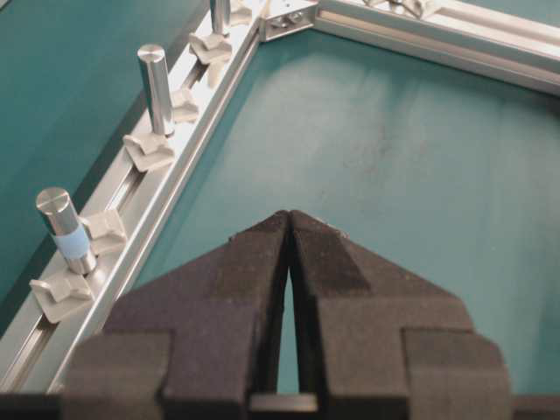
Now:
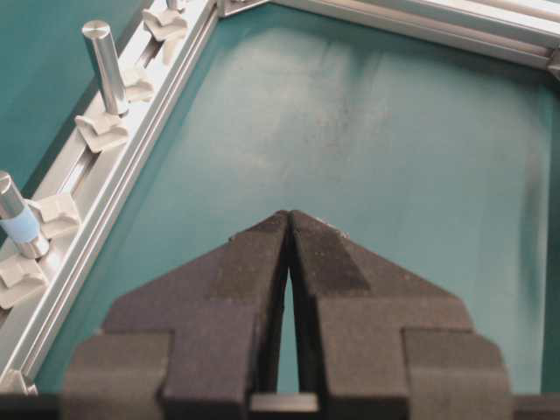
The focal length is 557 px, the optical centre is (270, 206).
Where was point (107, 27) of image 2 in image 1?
[161, 51]
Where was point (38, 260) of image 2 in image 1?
[85, 276]
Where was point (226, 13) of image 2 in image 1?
[267, 38]
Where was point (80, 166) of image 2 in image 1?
[126, 185]
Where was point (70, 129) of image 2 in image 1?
[116, 149]
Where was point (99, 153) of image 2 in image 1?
[145, 172]
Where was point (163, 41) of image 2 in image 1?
[208, 64]
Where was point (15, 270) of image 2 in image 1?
[63, 285]
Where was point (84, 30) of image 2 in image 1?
[139, 53]
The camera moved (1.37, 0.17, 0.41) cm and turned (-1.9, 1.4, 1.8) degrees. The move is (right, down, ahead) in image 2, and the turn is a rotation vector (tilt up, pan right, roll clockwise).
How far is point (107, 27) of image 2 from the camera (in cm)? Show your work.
Match in image 1: (161, 51)
Lens distortion: small
Corrected for the turn = (161, 51) rotated by (1.9, -1.4, -1.8) degrees = (140, 34)
Disparity in x = 140 - 107 = 33 px
Pixels from centre = 140 - 270 = -130 px
Depth = (focal length * move right - pixels from centre * move ahead) / disparity = (557 * 1.37 - (-130) * 0.41) / 33 = (763.09 - (-53.3)) / 33 = 816.39 / 33 = 24.7 cm
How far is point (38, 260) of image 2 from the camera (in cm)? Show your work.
Match in image 1: (85, 276)
Lens distortion: small
Corrected for the turn = (85, 276) rotated by (1.9, -1.4, -1.8) degrees = (73, 264)
Disparity in x = 73 - 38 = 35 px
Pixels from centre = 73 - 270 = -197 px
Depth = (focal length * move right - pixels from centre * move ahead) / disparity = (557 * 1.37 - (-197) * 0.41) / 35 = (763.09 - (-80.77)) / 35 = 843.86 / 35 = 24.1 cm
